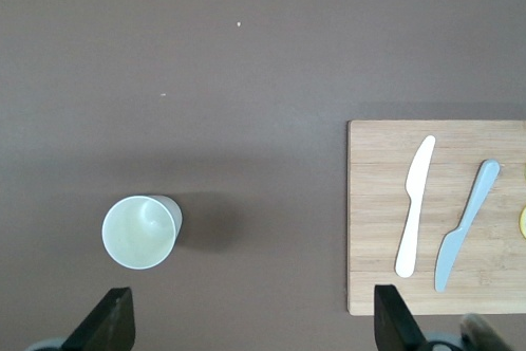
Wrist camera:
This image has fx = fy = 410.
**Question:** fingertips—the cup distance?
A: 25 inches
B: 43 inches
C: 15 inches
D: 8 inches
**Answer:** C

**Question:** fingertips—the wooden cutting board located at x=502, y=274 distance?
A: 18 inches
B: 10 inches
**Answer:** A

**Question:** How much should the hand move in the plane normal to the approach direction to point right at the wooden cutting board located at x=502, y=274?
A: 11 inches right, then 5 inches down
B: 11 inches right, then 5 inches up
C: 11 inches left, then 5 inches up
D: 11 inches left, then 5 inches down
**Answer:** A

